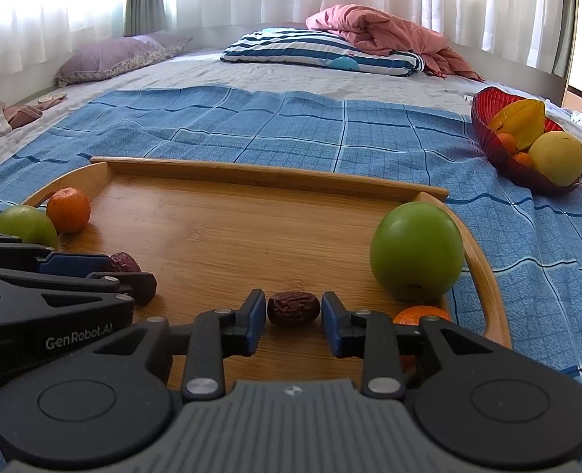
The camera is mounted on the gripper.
The spot at pixel column 485, row 346 and the spot at pixel column 539, row 64 differ in depth, and the closer of them is the spot at pixel column 485, row 346.
Out of the spot at pixel column 62, row 66 and the spot at pixel column 281, row 164, the one further from the camera is the spot at pixel column 62, row 66.
Measured in 3D, the distance from the spot at pixel column 158, row 52 to the spot at pixel column 485, row 346 is 62.4 inches.
Measured point to point, the spot at pixel column 62, row 66 and the spot at pixel column 413, row 73 are 58.8 inches apart.
The image puts the spot at pixel column 362, row 271 at a depth of 8.1 inches.
